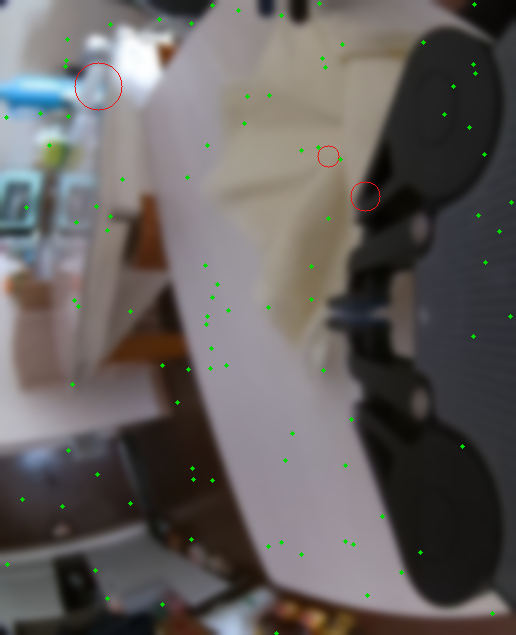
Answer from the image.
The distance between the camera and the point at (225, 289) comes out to twenty-eight centimetres.
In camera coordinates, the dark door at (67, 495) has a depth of two hundred seventeen centimetres.
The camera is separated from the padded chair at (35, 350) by one hundred twenty-two centimetres.
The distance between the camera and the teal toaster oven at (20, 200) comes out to one hundred twenty-six centimetres.
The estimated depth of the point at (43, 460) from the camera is two hundred fourteen centimetres.
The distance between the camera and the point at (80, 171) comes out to forty-four centimetres.
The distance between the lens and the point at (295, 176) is nineteen centimetres.
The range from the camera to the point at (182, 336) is one hundred eight centimetres.
